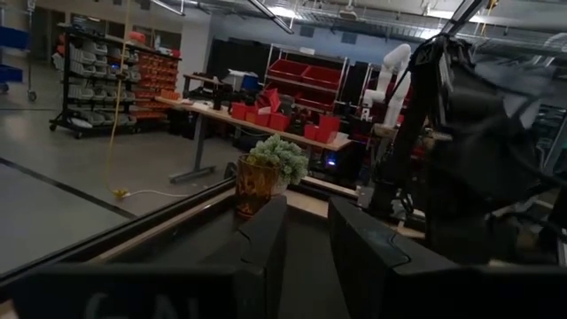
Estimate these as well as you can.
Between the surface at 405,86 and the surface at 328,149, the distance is 0.75 m.
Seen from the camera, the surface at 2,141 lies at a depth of 3.01 m.
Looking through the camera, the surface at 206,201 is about 0.60 m away.
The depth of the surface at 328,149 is 2.28 m.
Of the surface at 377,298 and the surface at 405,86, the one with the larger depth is the surface at 405,86.
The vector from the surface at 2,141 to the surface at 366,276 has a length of 4.22 m.
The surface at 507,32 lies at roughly 4.14 m from the camera.
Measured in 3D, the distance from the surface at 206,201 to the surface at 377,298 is 0.57 m.
